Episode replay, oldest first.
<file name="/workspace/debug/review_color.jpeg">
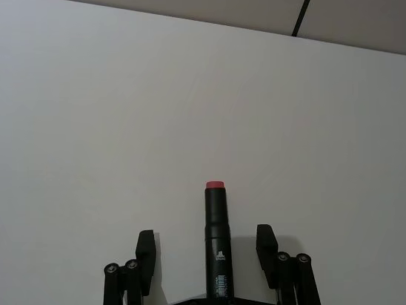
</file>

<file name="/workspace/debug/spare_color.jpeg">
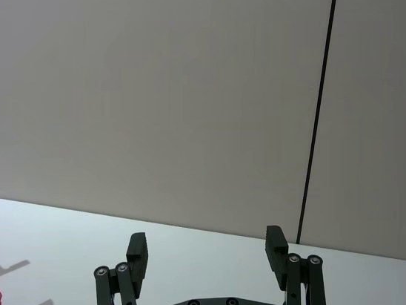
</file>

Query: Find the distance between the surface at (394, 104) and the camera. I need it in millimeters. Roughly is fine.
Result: approx. 331 millimeters
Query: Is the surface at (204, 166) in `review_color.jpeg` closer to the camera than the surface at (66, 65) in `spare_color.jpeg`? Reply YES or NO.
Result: YES
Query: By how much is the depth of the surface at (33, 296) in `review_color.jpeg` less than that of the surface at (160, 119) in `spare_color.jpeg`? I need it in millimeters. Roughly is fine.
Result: 233 millimeters
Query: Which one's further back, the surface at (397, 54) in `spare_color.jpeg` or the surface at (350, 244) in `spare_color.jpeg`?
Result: the surface at (350, 244) in `spare_color.jpeg`
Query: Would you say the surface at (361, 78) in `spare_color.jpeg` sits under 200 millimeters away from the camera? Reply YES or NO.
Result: NO
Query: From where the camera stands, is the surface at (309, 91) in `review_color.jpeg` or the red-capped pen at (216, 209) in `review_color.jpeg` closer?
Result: the red-capped pen at (216, 209) in `review_color.jpeg`
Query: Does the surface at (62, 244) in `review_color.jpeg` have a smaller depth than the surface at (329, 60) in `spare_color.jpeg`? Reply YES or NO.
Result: YES
